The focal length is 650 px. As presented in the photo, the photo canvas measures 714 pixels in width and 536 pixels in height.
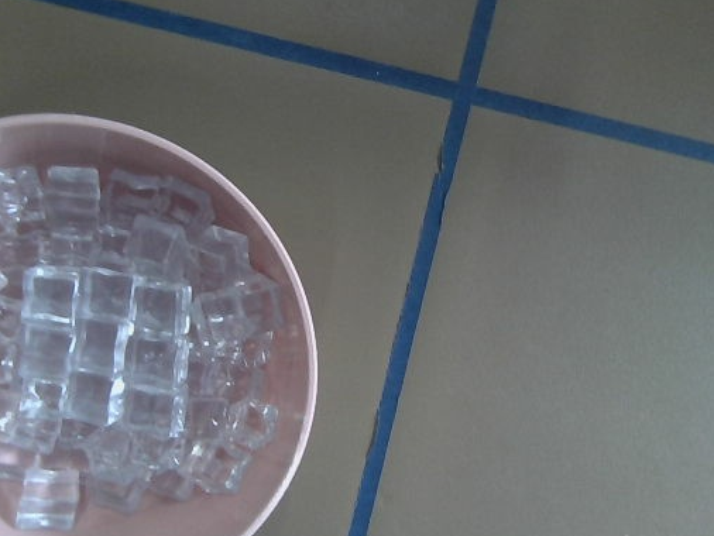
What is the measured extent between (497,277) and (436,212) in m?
0.05

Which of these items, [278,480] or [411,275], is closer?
[278,480]

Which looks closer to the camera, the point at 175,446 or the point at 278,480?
the point at 278,480

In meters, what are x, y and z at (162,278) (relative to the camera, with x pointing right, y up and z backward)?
(-0.089, -0.005, -0.300)

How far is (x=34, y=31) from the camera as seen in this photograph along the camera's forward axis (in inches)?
13.44

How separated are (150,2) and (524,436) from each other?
0.31 meters

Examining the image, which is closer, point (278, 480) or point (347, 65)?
point (278, 480)

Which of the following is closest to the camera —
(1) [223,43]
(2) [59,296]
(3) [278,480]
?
(3) [278,480]

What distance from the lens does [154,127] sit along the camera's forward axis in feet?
1.14

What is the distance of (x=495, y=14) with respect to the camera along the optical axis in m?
0.35

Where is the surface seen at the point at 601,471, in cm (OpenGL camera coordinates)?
(13.9, -11.6, -36.6)

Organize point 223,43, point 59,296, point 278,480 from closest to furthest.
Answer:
1. point 278,480
2. point 59,296
3. point 223,43

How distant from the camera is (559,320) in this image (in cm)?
36.0

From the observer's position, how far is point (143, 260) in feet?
0.98

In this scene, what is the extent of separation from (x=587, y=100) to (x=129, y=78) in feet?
0.80

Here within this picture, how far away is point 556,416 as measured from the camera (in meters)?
0.36

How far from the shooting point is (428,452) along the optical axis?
1.186ft

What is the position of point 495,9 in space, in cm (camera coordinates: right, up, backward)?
(7.4, 13.8, -35.0)

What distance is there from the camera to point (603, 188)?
0.36 metres

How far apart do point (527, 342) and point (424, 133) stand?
128mm

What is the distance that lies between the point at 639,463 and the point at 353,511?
0.17 metres

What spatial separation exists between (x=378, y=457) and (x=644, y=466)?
0.497 feet

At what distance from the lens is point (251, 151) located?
1.143ft
